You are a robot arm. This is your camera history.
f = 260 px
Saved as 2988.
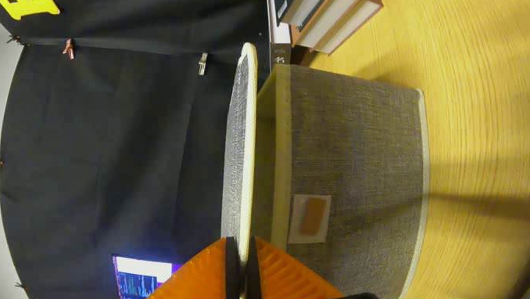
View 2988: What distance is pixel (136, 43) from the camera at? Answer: About 99.0 cm.
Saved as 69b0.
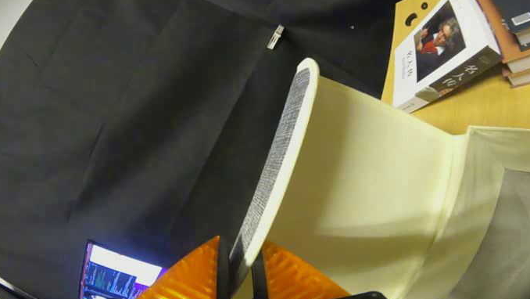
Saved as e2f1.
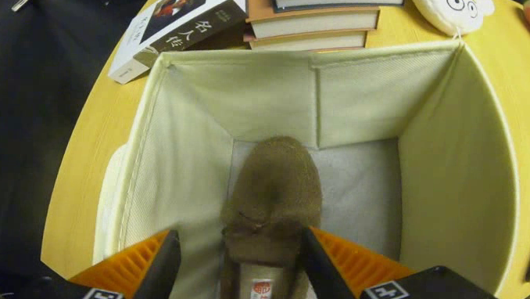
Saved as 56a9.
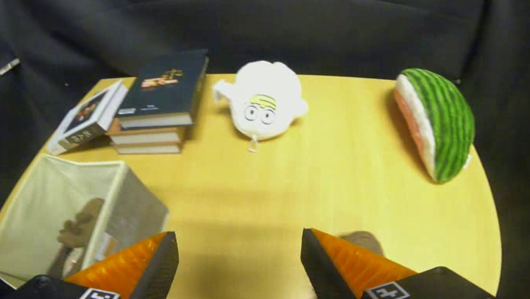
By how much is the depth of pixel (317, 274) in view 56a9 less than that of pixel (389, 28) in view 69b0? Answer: 57.9 cm.
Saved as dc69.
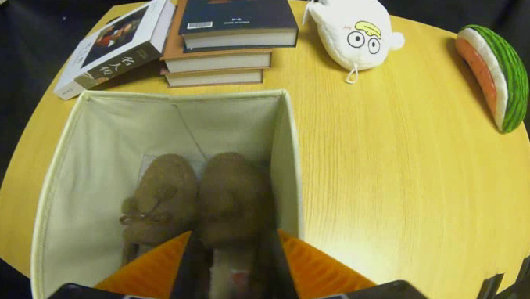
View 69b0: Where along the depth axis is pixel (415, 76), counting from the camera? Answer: About 40.9 cm.
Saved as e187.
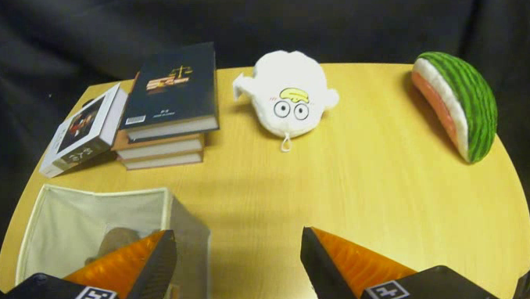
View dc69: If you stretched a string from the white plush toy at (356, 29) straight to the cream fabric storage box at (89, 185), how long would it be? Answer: About 45.1 cm.
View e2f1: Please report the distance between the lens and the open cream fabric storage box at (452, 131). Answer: About 14.1 cm.
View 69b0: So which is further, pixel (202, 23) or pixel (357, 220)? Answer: Pixel (202, 23).
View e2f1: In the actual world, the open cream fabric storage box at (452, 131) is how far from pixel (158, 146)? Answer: About 19.5 cm.
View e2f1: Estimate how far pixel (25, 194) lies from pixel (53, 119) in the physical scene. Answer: About 28.8 cm.
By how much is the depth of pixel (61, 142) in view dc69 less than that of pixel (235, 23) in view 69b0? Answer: 65.4 cm.
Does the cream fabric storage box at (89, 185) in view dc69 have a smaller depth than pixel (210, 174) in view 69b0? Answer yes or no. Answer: Yes.
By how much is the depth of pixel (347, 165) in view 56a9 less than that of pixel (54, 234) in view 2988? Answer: 39.2 cm.
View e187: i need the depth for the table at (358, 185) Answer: About 40.5 cm.
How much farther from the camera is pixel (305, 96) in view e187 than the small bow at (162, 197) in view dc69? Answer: 18.3 cm.
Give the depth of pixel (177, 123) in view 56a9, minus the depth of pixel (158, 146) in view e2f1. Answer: 30.8 cm.
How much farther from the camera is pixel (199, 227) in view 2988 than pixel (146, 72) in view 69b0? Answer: 26.8 cm.
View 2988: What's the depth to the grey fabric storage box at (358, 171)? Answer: About 19.4 cm.
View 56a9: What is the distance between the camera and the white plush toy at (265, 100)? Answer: About 48.2 cm.
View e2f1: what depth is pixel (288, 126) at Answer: About 23.6 cm.
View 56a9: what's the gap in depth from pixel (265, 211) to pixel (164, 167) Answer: About 7.9 cm.
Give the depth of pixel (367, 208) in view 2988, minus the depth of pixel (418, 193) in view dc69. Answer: -13.9 cm.
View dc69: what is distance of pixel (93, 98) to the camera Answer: About 20.0 cm.
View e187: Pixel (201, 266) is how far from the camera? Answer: About 30.2 cm.
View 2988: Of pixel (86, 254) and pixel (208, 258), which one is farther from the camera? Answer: Pixel (86, 254).
